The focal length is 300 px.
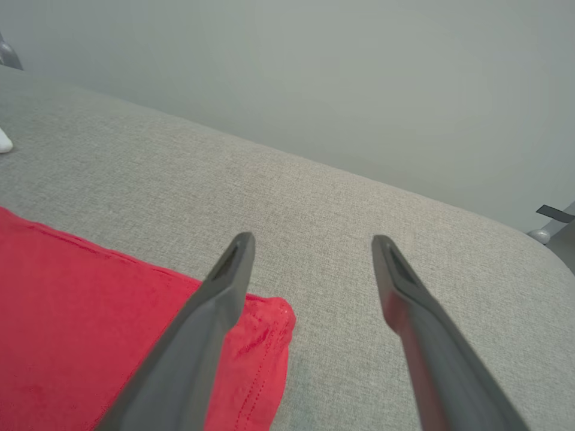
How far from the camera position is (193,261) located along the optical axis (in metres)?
0.217

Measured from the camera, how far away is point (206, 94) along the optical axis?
55.3cm

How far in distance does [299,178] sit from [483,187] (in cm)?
37.5

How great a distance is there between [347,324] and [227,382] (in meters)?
0.088

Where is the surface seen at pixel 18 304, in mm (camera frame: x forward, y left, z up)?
(176, 160, -54)

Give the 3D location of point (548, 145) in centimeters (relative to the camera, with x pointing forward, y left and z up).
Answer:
(41.8, -39.5, 10.6)

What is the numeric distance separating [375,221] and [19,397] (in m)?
0.278

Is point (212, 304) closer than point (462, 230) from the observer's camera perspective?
Yes

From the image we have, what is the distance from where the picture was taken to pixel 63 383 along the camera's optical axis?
15.6 centimetres

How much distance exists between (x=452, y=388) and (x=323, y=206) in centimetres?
23.5

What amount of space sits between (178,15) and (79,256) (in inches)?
17.38

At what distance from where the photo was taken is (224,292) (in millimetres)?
84

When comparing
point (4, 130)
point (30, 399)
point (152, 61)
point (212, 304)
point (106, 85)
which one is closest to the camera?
point (212, 304)

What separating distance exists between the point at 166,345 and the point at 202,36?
53.6 centimetres

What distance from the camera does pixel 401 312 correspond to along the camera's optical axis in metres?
0.080

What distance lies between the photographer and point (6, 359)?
0.517ft

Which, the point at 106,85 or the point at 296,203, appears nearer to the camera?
the point at 296,203

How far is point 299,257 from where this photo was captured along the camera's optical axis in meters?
0.238

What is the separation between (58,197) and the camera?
0.234 meters

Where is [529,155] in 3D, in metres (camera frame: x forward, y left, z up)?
(0.437, -0.379, 0.094)

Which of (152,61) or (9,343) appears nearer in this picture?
(9,343)

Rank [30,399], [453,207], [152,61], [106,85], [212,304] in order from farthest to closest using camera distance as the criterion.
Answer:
[106,85] > [152,61] > [453,207] > [30,399] > [212,304]

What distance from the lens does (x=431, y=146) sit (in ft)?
1.574
